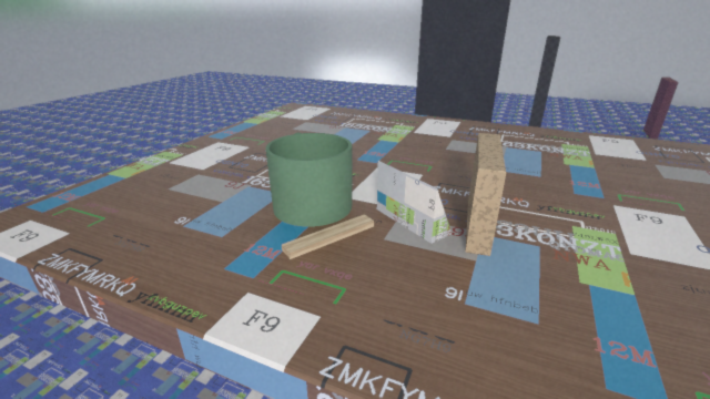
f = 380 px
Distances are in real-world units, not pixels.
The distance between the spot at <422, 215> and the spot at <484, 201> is 5.0 centimetres.
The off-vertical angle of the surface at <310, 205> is 1 degree.
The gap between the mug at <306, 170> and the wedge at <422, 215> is 2.2 centimetres.
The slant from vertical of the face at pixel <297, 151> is 0 degrees.
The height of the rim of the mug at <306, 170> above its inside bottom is 5.2 centimetres.
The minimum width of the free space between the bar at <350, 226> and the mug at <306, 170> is 1.2 centimetres.
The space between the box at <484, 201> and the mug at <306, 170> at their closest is 9.9 centimetres.
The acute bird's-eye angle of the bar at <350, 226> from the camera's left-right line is 36 degrees.
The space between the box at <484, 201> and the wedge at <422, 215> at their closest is 1.1 centimetres.
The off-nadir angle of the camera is 63 degrees.
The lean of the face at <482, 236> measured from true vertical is 0 degrees.
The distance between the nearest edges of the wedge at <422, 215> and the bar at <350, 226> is 2.0 centimetres.
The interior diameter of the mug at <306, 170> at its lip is 6.6 centimetres.
